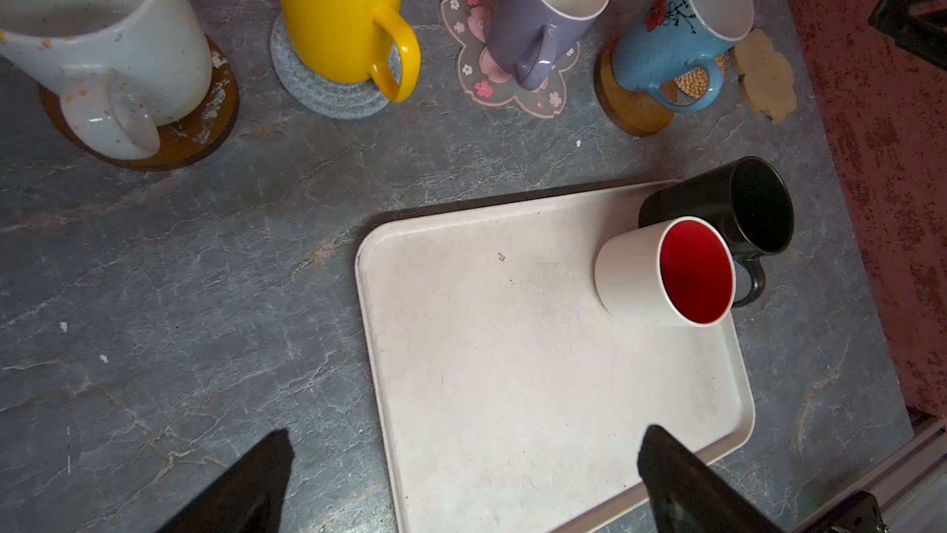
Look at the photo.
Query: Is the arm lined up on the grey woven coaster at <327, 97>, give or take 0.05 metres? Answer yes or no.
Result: no
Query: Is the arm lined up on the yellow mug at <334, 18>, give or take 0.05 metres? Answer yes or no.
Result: no
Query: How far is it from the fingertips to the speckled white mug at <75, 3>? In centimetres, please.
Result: 33.1 centimetres
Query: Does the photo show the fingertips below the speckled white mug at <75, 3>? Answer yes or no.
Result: yes
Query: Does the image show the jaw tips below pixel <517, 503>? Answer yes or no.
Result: no
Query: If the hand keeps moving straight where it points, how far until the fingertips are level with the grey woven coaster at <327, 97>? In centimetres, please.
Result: 24.8 centimetres
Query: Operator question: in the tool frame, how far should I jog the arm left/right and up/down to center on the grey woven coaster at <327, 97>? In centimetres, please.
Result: 11.2 centimetres left and 5.8 centimetres up
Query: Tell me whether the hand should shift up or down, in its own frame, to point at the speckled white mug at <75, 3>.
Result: up
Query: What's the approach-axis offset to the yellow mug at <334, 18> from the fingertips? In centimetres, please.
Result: 19.6 centimetres
